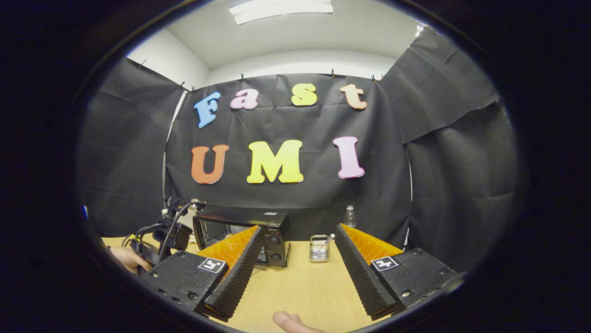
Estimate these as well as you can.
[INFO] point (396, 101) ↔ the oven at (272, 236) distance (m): 1.293
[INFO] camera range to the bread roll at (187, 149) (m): not in frame
